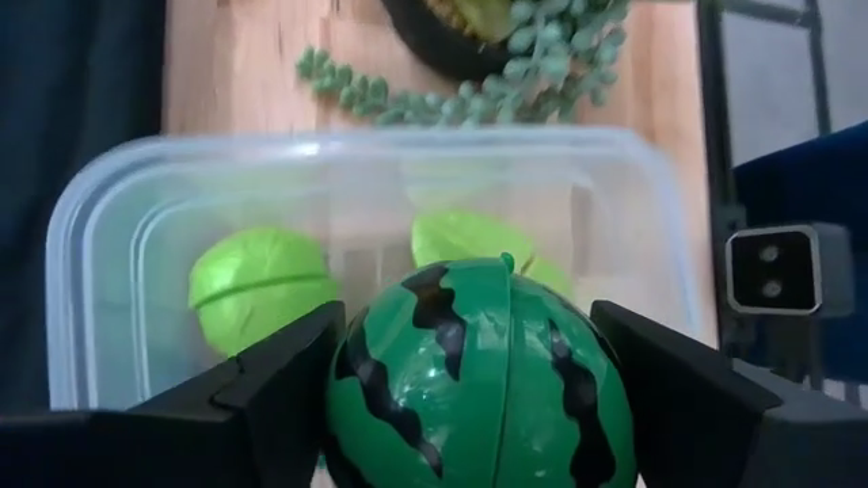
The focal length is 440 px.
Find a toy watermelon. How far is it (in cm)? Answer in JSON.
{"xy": [478, 373], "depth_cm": 7.1}
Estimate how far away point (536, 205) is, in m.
0.226
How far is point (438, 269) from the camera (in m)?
0.088
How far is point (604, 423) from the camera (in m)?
0.073
